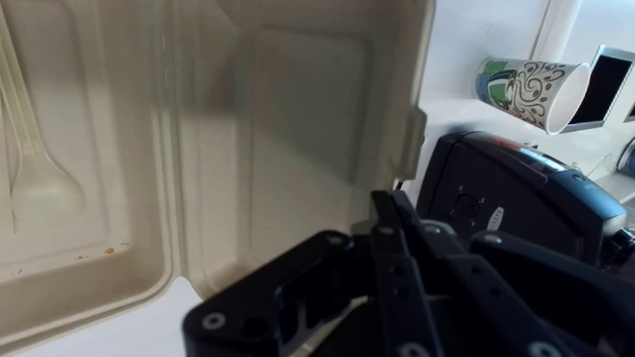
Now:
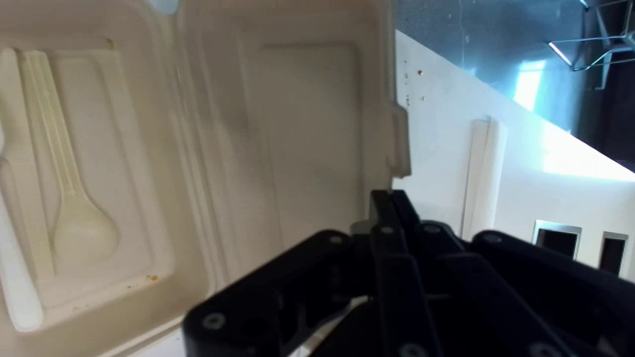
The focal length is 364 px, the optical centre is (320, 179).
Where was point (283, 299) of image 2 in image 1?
on the gripper
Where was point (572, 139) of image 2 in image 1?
out of view
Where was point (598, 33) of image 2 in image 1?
out of view
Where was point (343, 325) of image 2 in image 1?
on the gripper
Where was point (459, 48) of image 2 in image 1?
out of view
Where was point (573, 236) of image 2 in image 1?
[628, 64]
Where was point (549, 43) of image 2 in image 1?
out of view
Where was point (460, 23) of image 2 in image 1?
out of view
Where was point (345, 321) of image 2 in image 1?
on the gripper
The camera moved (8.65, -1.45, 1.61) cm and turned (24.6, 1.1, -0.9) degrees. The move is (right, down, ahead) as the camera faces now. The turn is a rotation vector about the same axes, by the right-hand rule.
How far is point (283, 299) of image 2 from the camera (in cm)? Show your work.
In image 1: it moves with the camera, so can't triangulate
Depth by eye ≈ 9.6 cm
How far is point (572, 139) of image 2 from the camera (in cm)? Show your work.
In image 1: out of view, so can't triangulate
Depth by eye ≈ 74.7 cm
